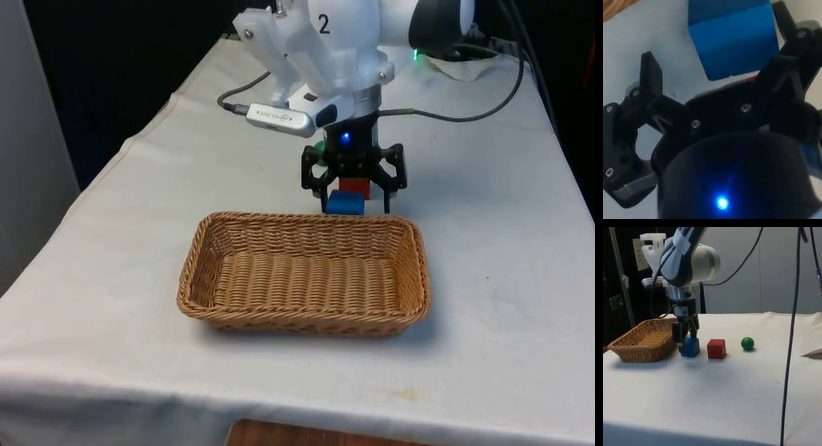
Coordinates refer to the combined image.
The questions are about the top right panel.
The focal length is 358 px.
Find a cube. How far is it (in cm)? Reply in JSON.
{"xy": [733, 21], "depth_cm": 21.1}
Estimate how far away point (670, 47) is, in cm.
29.0
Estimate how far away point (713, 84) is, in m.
0.32
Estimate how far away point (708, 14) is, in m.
0.22
